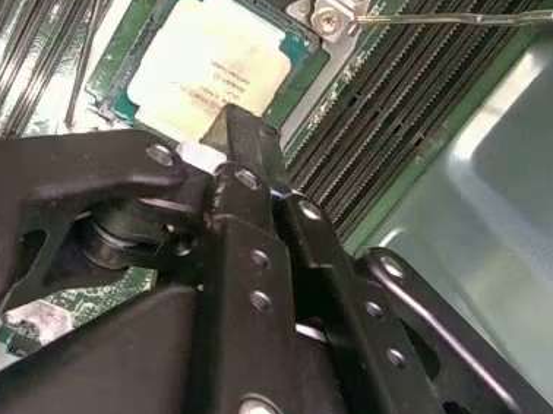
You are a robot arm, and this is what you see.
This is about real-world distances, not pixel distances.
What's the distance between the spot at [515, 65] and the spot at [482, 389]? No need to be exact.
~15 cm.

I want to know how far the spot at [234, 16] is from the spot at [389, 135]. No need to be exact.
~7 cm.

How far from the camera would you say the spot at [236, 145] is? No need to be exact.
~15 cm.

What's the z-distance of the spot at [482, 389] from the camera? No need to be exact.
~11 cm.

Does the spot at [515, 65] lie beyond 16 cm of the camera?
Yes.

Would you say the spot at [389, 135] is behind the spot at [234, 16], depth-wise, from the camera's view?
Yes.

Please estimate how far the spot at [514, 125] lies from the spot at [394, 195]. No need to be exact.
~5 cm.

